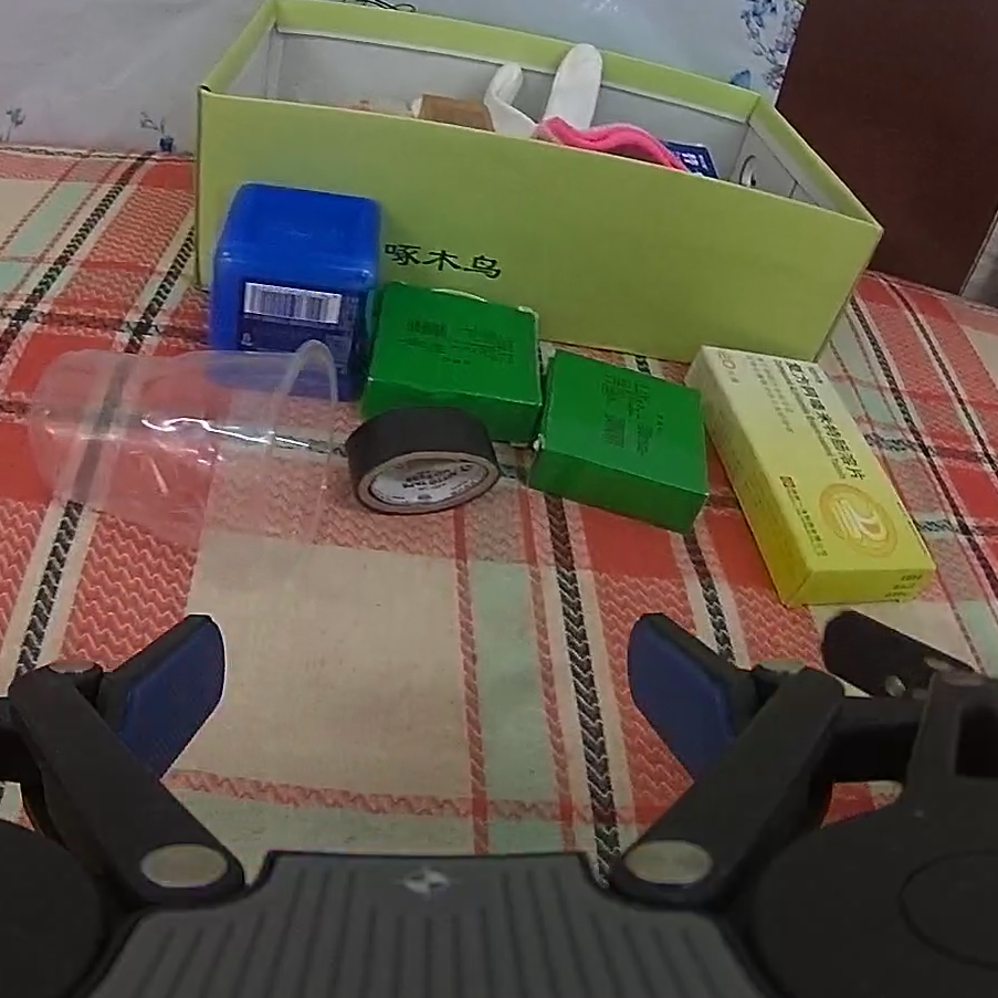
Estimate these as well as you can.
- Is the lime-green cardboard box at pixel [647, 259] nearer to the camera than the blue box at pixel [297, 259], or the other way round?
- It's the blue box.
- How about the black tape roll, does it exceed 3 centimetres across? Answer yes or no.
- Yes
